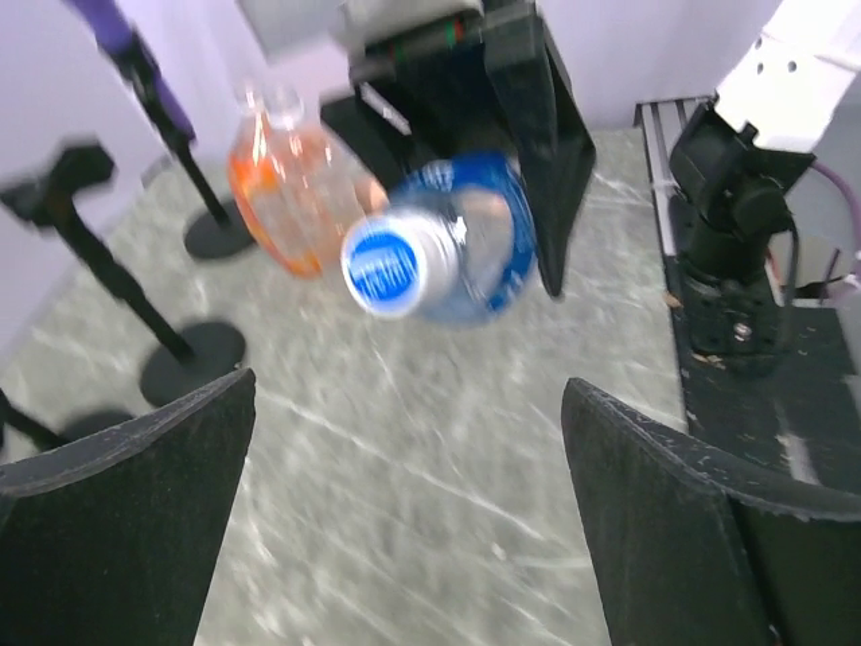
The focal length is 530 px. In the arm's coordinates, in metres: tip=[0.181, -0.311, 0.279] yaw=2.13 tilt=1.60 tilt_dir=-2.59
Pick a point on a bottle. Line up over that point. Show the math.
Bottle: pixel (447, 255)
Going straight down, the gripper lands at: (508, 613)
Offset right in the image ≈ 0.013 m (measured in the arm's xy plane; from this camera angle, the point appears left of the landing spot)
Offset up in the image ≈ 0.046 m
Image right, in the arm's axes = (cos(yaw), sin(yaw)) = (cos(2.13), sin(2.13)) = (-0.531, 0.848)
Image up, in the arm's axes = (-sin(yaw), cos(yaw)) = (-0.848, -0.531)
Move = offset right × image right + offset up × image up = 0.013 × (-0.531, 0.848) + 0.046 × (-0.848, -0.531) = (-0.046, -0.013) m
Goal = tip + move = (0.181, -0.311) + (-0.046, -0.013) = (0.135, -0.324) m
Distance to move = √((-0.046)² + (-0.013)²) = 0.048 m
Lined up to begin with (within 0.02 m)? 0.048 ≥ 0.02, so no
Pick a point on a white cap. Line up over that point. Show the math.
White cap: pixel (398, 255)
Going straight down, the gripper lands at: (508, 613)
Offset right in the image ≈ 0.001 m
Offset up in the image ≈ 0.035 m
Image right, in the arm's axes = (cos(yaw), sin(yaw)) = (cos(2.13), sin(2.13)) = (-0.531, 0.848)
Image up, in the arm's axes = (-sin(yaw), cos(yaw)) = (-0.848, -0.531)
Move = offset right × image right + offset up × image up = 0.001 × (-0.531, 0.848) + 0.035 × (-0.848, -0.531) = (-0.030, -0.018) m
Goal = tip + move = (0.181, -0.311) + (-0.030, -0.018) = (0.151, -0.329) m
Distance to move = √((-0.030)² + (-0.018)²) = 0.035 m
Lined up to begin with (within 0.02 m)? 0.035 ≥ 0.02, so no
